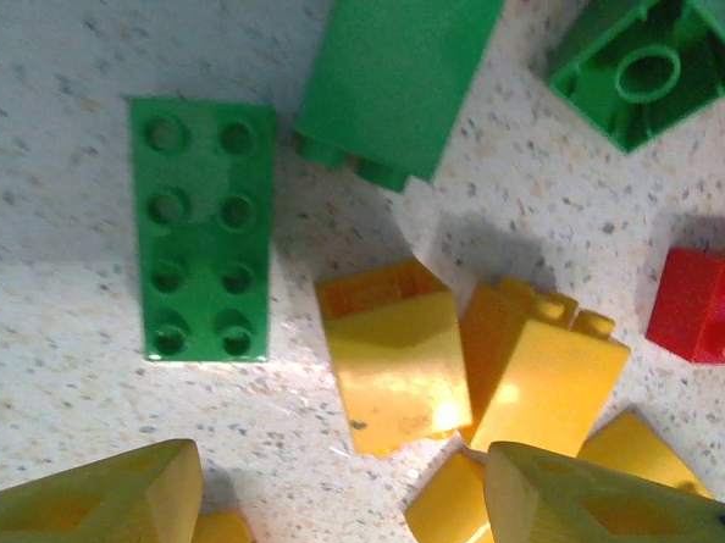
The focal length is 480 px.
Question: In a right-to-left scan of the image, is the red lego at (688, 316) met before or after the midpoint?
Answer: before

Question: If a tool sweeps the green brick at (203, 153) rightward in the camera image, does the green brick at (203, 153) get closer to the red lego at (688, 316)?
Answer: yes

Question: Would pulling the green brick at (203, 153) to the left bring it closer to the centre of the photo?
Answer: no

